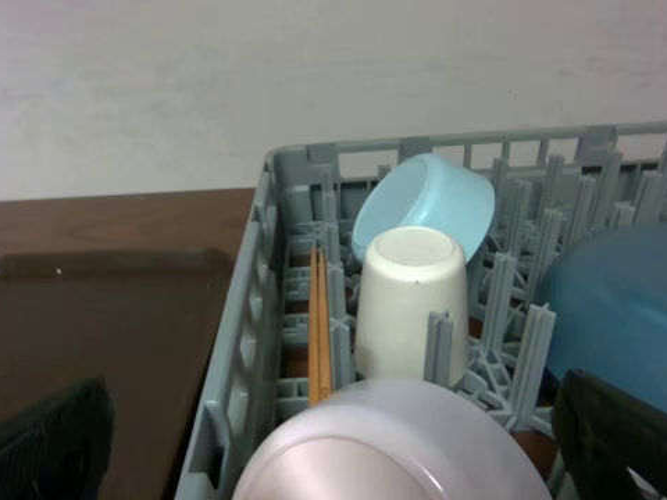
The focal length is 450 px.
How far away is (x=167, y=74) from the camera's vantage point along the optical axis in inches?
21.58

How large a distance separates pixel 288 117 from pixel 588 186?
0.349m

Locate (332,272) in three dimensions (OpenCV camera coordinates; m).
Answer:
(-0.001, 0.014, 0.285)

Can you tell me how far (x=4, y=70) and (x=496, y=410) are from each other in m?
0.664

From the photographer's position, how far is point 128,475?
260mm

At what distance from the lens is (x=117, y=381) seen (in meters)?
0.323

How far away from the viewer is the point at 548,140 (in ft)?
1.481

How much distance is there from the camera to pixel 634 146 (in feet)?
1.551

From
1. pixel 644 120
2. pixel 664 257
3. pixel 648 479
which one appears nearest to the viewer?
pixel 648 479

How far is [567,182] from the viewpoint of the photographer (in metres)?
0.448

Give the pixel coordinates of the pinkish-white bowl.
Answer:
(386, 445)

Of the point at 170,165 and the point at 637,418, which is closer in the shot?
the point at 637,418

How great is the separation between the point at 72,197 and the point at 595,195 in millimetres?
654

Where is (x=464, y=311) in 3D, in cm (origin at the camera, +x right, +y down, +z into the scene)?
(7.7, 3.6, 26.5)

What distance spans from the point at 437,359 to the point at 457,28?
16.76 inches

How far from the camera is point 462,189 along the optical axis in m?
0.312

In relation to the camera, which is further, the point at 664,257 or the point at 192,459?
the point at 664,257

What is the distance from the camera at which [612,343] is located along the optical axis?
23.1 centimetres
